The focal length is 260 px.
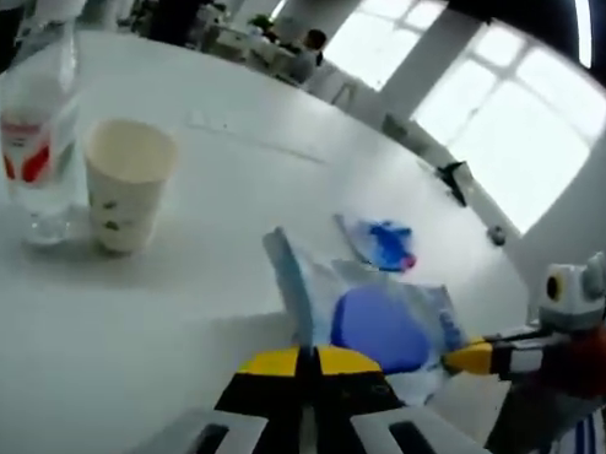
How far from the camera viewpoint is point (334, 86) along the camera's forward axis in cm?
304.0

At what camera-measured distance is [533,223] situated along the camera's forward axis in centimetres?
158.9

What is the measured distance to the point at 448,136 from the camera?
7.484ft

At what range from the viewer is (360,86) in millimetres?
3257

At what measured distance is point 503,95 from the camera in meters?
1.732

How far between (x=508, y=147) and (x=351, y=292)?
255.4cm

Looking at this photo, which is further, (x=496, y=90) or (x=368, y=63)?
(x=368, y=63)

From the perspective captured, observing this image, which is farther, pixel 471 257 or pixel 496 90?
pixel 496 90

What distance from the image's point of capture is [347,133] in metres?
0.813

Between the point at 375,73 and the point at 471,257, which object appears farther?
the point at 375,73

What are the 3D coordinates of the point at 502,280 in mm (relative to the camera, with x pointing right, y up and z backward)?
(758, -200, -767)

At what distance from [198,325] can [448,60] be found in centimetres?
329.3

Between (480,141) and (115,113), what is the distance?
269.8cm

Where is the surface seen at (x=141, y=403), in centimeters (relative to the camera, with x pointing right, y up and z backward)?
(-9.7, -10.4, -10.7)

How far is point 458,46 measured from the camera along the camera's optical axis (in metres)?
2.042

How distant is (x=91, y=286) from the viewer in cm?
13.5

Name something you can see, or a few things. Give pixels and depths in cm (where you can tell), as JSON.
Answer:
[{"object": "white table", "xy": [92, 331]}, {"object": "blue tissue pack", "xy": [383, 241], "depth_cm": 38.6}, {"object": "water bottle", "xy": [37, 141]}, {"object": "paper cup", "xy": [126, 185], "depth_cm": 11.9}]

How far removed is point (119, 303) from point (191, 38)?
296.9 cm
